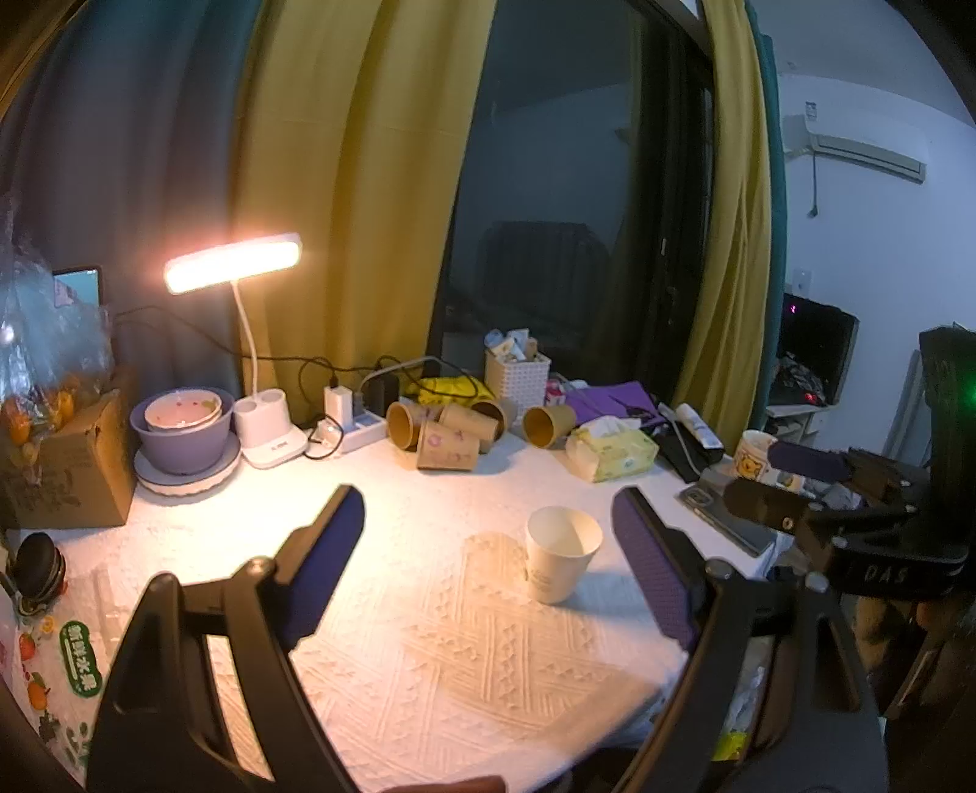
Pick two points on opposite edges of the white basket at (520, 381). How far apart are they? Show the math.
True span ≈ 11.3 cm
Edge pixels: (486, 383), (545, 387)
Span in pixels = sqrt((545 - 486)^2 + (387 - 383)^2) = 59 px
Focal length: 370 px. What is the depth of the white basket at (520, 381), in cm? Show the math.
Depth = focal length * true span / span in pixels = 370 * 11.3 / 59 = 70.9 cm
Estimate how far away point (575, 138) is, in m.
0.809
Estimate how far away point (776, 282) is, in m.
0.907
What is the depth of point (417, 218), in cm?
51.9
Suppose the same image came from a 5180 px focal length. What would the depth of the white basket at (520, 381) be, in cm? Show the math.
Depth = focal length * true span / span in pixels = 5180 * 11.3 / 59 = 992.1 cm
